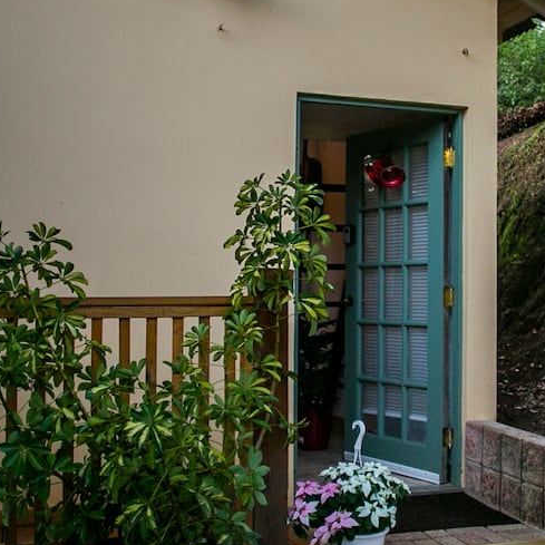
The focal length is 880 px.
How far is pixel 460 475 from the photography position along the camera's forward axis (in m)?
4.66

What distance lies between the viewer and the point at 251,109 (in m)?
4.44

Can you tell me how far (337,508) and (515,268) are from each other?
4.92 meters

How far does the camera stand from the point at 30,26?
4227 millimetres

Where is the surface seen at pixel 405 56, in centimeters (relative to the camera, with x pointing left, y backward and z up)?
(-70, -463, 114)

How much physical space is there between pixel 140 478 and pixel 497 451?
2.02 metres

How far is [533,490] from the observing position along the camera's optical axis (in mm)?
3987

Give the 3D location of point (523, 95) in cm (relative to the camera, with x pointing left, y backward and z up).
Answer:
(-423, -1459, 300)

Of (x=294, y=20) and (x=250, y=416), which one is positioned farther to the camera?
(x=294, y=20)

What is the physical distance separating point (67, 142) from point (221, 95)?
2.50 ft

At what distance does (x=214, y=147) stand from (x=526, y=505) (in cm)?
228

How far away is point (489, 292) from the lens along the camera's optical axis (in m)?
4.69

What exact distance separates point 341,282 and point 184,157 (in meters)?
2.96

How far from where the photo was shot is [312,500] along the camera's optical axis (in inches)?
136

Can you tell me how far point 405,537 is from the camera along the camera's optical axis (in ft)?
12.7

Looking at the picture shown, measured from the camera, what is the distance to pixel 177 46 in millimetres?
4370

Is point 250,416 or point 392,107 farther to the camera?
point 392,107

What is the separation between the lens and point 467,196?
4.68 metres

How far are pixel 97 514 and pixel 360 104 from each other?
2490mm

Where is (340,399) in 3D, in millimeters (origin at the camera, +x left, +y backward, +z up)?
(-533, -6843, -990)
